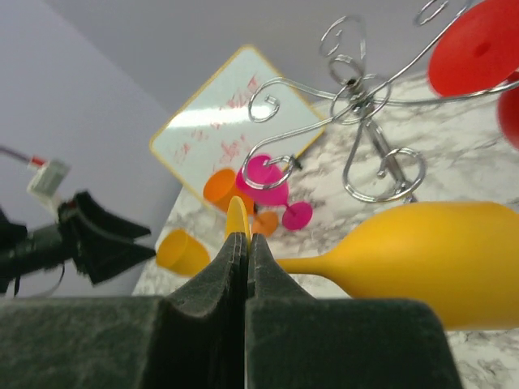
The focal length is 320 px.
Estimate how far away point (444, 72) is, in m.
0.235
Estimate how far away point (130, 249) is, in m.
0.423
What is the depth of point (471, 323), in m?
0.167
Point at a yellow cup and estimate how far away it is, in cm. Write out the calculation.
Pixel: (181, 254)
Edge pixels: (170, 271), (195, 239)
Size in pixels = √((195 - 170)² + (271 - 239)²) = 41 px
True size ≈ 7.4 cm
Distance = focal length · true size / size in pixels = 320 · 7.4 / 41 = 57.8 cm
